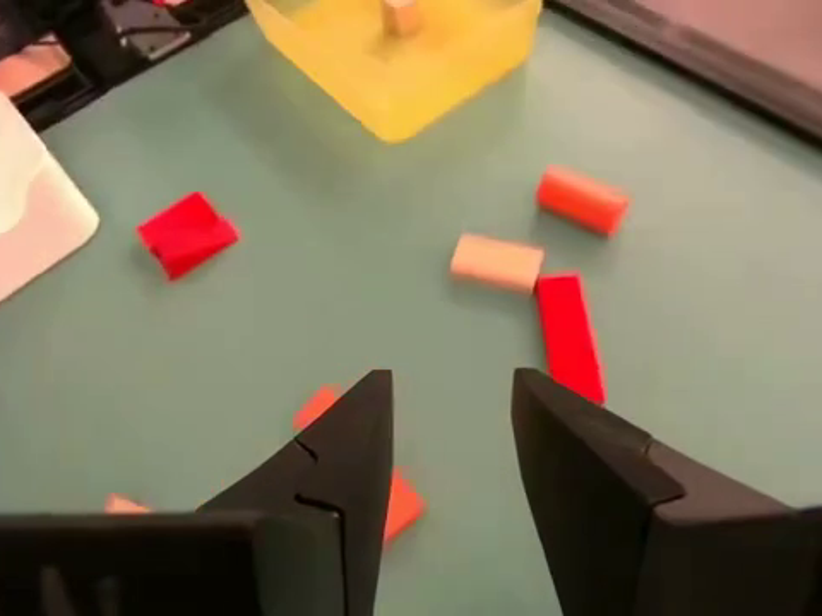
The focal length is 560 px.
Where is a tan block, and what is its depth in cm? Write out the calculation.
Pixel: (494, 262)
Edges: (453, 251), (538, 272)
Size in the image = sqrt((538 - 453)^2 + (272 - 251)^2) = 88 px
Real size ≈ 6.2 cm
Distance = focal length * real size / size in the image = 560 * 6.2 / 88 = 39.5 cm
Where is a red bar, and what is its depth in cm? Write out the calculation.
Pixel: (559, 290)
Edges: (545, 344), (593, 336)
Size in the image = sqrt((593 - 545)^2 + (344 - 336)^2) = 49 px
Real size ≈ 3.0 cm
Distance = focal length * real size / size in the image = 560 * 3.0 / 49 = 34.3 cm
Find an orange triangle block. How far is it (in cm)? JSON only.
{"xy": [406, 502], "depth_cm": 32.4}
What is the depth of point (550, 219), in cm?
42.4
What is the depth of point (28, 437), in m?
0.395
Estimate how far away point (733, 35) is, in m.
0.497
